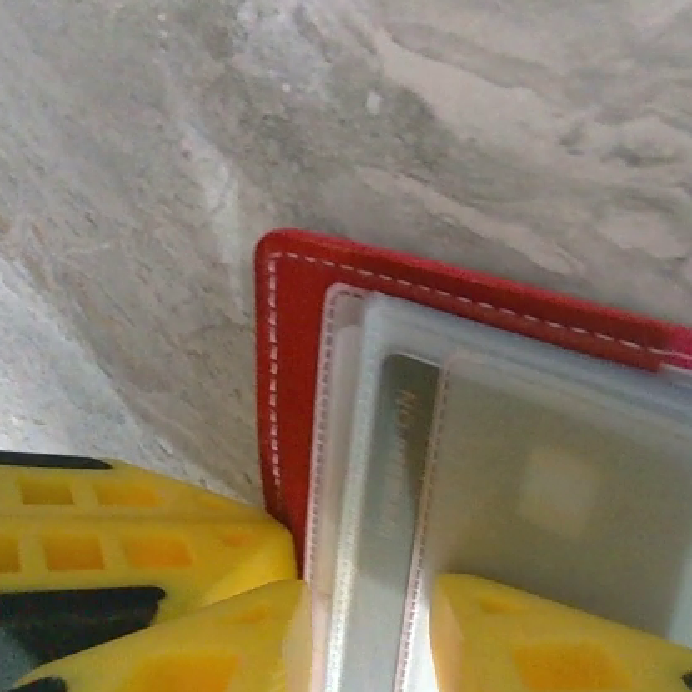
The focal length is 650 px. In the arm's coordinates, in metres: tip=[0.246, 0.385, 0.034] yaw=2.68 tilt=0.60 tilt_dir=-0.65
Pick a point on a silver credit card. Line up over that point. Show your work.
Silver credit card: at (402, 511)
Going straight down, the gripper lands at: (401, 579)
Offset right in the image ≈ 0.001 m
Offset up in the image ≈ 0.012 m
Image right, in the arm's axes = (cos(yaw), sin(yaw)) = (cos(2.68), sin(2.68)) = (-0.895, 0.445)
Image up, in the arm's axes = (-sin(yaw), cos(yaw)) = (-0.445, -0.895)
Move = offset right * image right + offset up * image up = 0.001 * (-0.895, 0.445) + 0.012 * (-0.445, -0.895) = (-0.006, -0.010) m
Goal = tip + move = (0.246, 0.385) + (-0.006, -0.010) = (0.240, 0.375) m
Distance to move = sqrt((-0.006)^2 + (-0.010)^2) = 0.012 m
Lined up before the move (within 0.02 m)? 0.012 < 0.02, so yes
